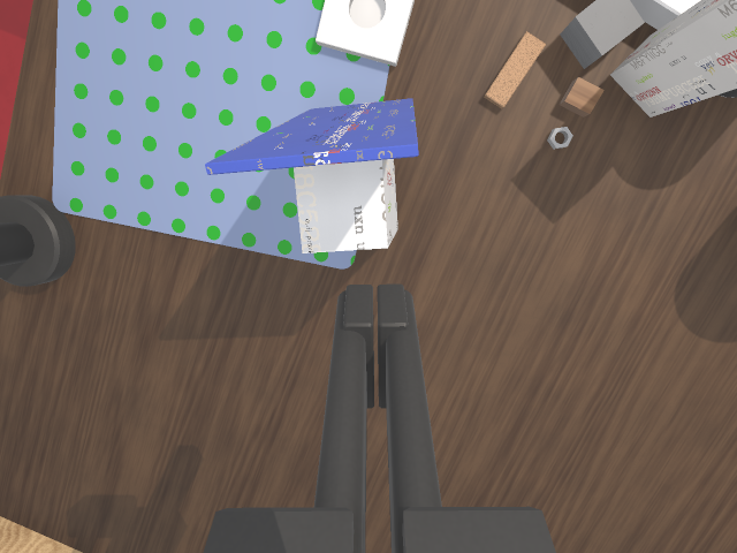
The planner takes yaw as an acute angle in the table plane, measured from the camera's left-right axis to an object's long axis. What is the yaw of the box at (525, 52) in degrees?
57
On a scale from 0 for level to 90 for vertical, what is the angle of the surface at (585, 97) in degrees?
0
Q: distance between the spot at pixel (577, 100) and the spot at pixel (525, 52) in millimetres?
58
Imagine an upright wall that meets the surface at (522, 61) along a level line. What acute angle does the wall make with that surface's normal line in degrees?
0
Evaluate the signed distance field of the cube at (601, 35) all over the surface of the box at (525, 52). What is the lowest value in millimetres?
16
